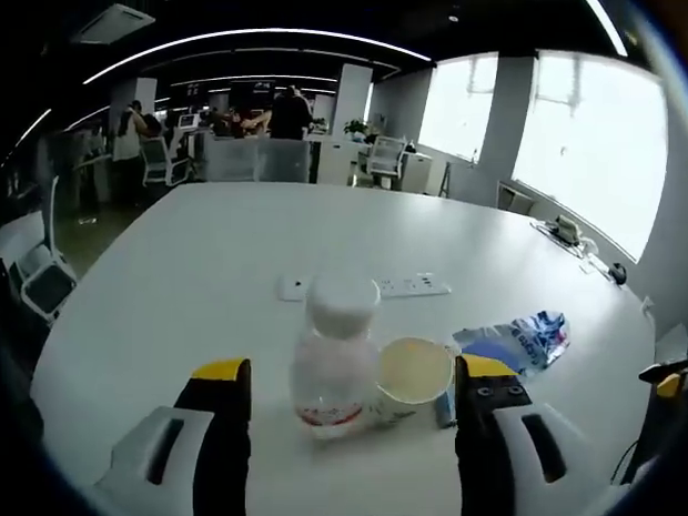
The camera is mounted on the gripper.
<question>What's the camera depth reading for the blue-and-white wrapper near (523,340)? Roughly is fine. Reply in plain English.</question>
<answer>11 inches, roughly.</answer>
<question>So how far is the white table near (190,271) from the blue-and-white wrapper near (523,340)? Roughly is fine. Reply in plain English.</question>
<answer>Roughly 22 inches.</answer>
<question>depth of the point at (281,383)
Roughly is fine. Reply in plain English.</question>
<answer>The camera is 9 inches from the point at (281,383).</answer>
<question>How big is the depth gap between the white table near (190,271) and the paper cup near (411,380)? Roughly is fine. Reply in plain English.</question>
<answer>Something like 7 inches.</answer>
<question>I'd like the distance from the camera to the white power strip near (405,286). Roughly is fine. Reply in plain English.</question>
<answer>The camera is 15 inches from the white power strip near (405,286).</answer>
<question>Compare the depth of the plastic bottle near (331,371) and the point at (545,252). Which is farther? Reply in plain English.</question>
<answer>The point at (545,252) is further.</answer>
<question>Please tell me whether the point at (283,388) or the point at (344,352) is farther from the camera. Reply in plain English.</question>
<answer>The farther one is the point at (283,388).</answer>
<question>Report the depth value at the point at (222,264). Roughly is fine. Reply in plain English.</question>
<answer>I'd say 15 inches.</answer>
